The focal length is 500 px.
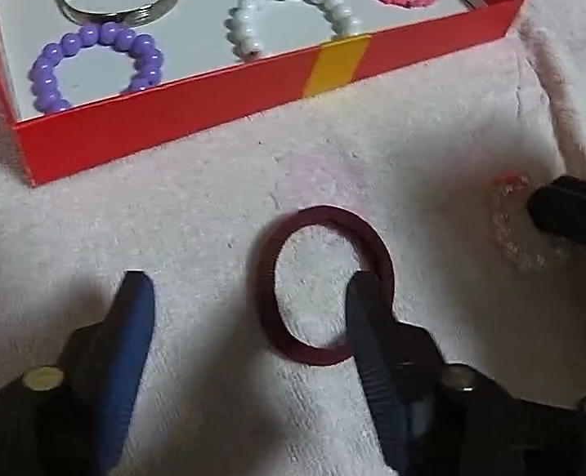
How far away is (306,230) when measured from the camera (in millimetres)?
174

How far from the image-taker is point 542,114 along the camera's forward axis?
230mm

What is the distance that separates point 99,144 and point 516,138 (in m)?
0.181

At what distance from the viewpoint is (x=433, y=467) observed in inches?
2.95

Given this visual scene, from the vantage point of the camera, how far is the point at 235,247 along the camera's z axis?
0.546ft

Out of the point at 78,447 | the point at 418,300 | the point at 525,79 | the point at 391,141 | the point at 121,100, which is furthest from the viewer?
the point at 525,79

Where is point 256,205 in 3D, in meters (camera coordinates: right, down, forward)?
(-0.013, -0.011, 0.175)

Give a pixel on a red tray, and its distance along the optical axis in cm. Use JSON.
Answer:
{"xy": [164, 117], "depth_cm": 16.6}

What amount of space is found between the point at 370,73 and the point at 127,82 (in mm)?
106

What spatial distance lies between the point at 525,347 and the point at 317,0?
0.610 ft

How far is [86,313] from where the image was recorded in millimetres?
146

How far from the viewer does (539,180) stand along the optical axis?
0.206m

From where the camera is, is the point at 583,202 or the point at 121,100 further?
the point at 583,202

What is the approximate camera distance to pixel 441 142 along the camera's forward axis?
0.673ft

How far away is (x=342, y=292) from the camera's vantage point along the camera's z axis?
6.51 inches

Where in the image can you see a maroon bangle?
(324, 286)

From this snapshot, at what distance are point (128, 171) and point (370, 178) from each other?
9.0 cm

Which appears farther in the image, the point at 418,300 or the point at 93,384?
the point at 418,300

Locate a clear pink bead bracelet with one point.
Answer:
(513, 228)

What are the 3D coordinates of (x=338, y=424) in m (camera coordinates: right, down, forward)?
(0.015, 0.057, 0.146)
